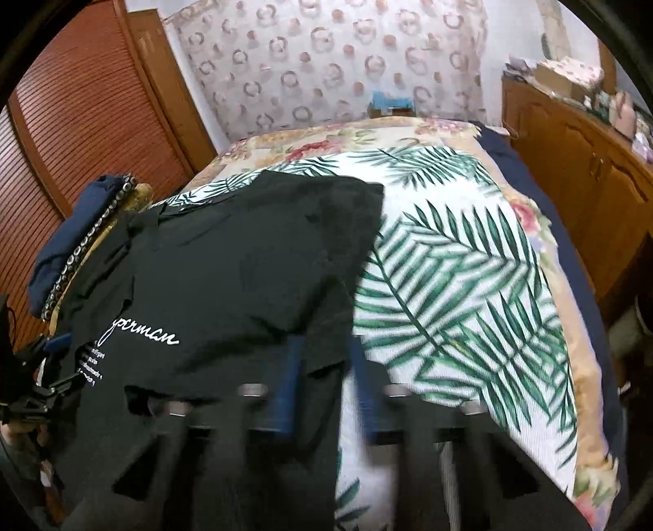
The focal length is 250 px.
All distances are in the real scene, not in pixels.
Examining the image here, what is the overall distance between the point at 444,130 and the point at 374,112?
0.694 m

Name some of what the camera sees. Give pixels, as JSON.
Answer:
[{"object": "palm-leaf sheet", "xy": [449, 286]}, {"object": "shirt", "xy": [225, 266]}, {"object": "slatted wooden door", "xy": [82, 102]}]

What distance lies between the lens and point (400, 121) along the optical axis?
1.040 m

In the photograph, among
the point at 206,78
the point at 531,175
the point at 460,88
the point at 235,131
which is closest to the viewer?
the point at 531,175

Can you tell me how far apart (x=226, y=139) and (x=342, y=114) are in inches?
39.85

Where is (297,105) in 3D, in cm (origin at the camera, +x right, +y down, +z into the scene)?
(-21.8, -128.2, 157.2)

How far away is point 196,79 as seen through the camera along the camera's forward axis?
136.9 centimetres

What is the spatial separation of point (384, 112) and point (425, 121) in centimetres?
46.9

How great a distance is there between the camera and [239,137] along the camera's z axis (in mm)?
1832

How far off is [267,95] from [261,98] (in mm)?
54

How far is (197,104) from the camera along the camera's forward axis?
1.558 meters

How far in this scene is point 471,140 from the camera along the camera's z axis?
0.845 m

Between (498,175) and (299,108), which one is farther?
(299,108)

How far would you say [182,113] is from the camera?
1.398 meters

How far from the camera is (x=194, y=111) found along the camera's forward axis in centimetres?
153.3

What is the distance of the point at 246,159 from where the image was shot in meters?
1.109

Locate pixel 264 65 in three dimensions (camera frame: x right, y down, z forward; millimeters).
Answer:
(-448, -1527, 1311)

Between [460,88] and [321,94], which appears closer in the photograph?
[460,88]
